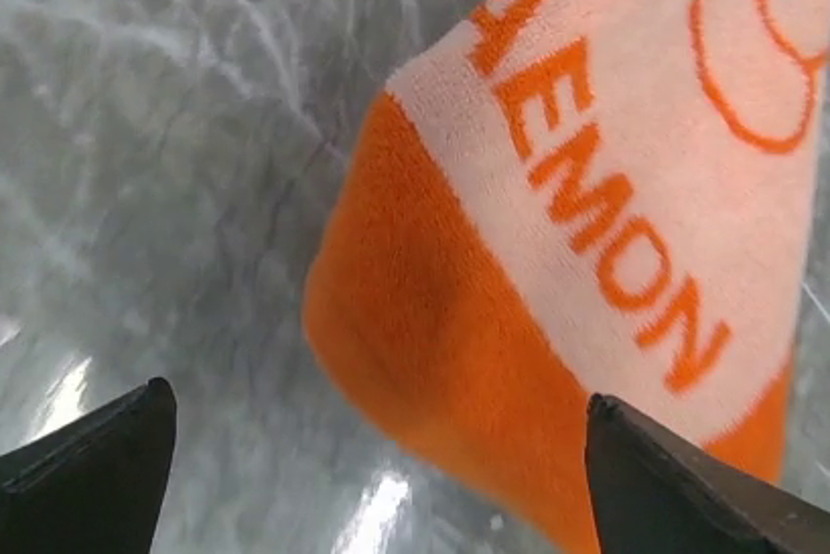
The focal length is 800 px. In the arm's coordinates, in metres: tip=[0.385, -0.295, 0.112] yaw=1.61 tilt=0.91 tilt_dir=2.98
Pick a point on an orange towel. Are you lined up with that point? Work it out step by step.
Orange towel: pixel (571, 218)
Spot straight below the gripper: (315, 374)
Error right in the image ≈ 0.062 m
Error up in the image ≈ 0.045 m
Image right, in the arm's axes = (cos(yaw), sin(yaw)) = (cos(1.61), sin(1.61)) = (-0.039, 0.999)
Image up, in the arm's axes = (-sin(yaw), cos(yaw)) = (-0.999, -0.039)
Move = error right × image right + error up × image up = 0.062 × (-0.039, 0.999) + 0.045 × (-0.999, -0.039) = (-0.047, 0.060) m
Target = tip + move = (0.385, -0.295) + (-0.047, 0.060) = (0.338, -0.235) m
Distance to move = √((-0.047)² + 0.060²) = 0.076 m
Lined up (within 0.02 m)? 0.076 ≥ 0.02, so no
